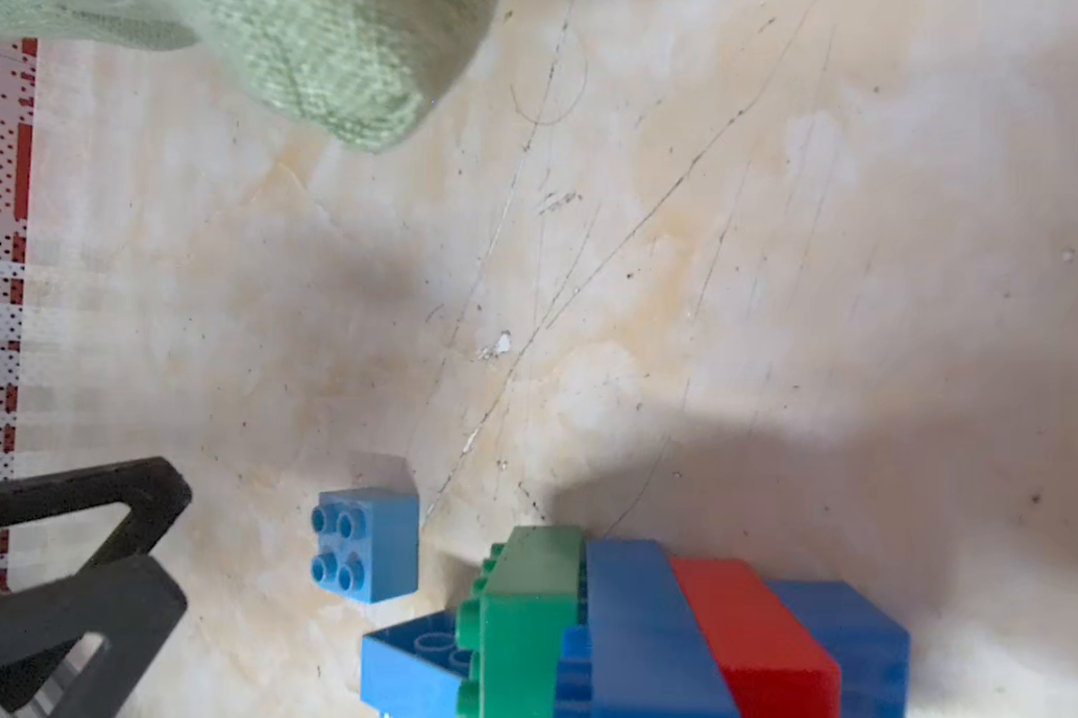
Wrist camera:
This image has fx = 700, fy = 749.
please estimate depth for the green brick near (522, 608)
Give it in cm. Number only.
13.6
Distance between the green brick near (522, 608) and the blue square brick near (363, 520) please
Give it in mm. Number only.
116
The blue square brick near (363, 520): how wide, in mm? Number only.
36
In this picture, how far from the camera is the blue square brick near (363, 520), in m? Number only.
0.232
